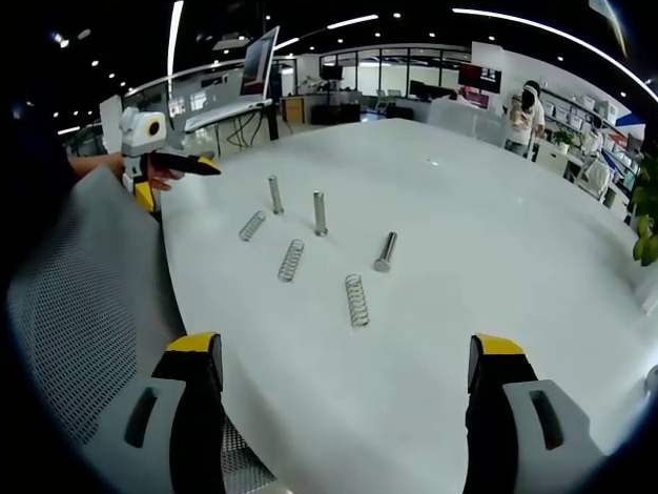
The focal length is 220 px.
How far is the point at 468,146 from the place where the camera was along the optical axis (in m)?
0.677

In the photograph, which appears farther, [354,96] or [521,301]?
[354,96]

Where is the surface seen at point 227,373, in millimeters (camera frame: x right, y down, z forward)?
(-86, 106, 151)

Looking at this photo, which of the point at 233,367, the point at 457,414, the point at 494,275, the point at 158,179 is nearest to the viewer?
the point at 457,414

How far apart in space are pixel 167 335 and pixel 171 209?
1.023ft

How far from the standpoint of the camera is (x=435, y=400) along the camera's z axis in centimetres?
12.4

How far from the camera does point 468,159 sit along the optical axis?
54.9 centimetres

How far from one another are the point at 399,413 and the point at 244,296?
17.9 cm

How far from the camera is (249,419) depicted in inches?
4.78

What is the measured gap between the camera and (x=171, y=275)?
23.8 cm

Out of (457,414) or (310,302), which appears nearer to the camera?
(457,414)

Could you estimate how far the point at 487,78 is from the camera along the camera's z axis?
200.2 cm

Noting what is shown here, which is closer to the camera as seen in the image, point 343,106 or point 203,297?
point 203,297

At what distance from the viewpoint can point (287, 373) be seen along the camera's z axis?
153mm

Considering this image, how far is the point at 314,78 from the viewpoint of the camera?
4600 mm

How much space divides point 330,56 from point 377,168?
635.8cm

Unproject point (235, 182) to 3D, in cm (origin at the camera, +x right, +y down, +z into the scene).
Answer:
(-20.5, -14.0, 44.6)

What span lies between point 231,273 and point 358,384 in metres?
0.180

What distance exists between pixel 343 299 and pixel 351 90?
5.698 m

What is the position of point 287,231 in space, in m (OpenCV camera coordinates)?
(-0.055, -0.020, 0.294)

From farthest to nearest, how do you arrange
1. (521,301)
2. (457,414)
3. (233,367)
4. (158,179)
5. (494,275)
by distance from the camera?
(158,179) > (494,275) > (521,301) > (233,367) > (457,414)

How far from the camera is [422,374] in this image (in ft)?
0.470

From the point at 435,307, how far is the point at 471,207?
0.235 meters
